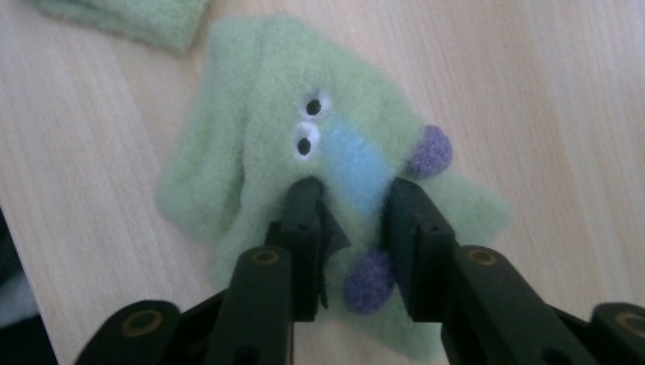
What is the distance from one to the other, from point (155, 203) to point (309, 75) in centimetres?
6.6

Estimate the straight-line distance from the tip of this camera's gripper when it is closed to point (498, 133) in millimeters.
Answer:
58

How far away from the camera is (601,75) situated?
0.12 m

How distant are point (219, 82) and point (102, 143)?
43 millimetres

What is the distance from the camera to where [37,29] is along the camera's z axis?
4.12 inches

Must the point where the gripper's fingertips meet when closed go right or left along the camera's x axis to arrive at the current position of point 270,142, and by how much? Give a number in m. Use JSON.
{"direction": "left", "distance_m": 0.022}

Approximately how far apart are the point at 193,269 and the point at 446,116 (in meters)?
0.10

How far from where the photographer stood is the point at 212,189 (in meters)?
0.11

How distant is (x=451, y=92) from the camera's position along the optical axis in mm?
112

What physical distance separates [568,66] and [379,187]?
0.09 metres

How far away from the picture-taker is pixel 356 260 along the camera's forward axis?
8.6 centimetres

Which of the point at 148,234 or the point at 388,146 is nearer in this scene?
the point at 388,146

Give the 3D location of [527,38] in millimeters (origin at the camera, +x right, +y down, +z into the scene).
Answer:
(71, -50, 113)

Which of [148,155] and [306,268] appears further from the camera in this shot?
[148,155]

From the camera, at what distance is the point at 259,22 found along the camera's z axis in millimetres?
103

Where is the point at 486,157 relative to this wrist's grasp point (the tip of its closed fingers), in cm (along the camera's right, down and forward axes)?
(4.8, -1.7, 0.1)

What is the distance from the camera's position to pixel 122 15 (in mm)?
101

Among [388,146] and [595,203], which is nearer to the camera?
[388,146]

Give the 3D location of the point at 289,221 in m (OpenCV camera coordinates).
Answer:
(-0.007, 0.008, 0.073)

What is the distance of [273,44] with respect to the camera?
8.8 centimetres

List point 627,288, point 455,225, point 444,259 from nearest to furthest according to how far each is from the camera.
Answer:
point 444,259, point 455,225, point 627,288

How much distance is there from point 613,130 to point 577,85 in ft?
0.07

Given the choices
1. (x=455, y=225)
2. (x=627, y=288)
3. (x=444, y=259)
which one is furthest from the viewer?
(x=627, y=288)

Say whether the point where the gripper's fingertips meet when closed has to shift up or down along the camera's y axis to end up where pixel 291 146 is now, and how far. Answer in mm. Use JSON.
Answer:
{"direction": "up", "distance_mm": 18}

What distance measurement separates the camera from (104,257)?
0.11 meters

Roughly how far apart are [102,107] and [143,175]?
0.03 meters

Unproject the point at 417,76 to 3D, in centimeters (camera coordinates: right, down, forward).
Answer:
(3.3, -3.6, 11.1)
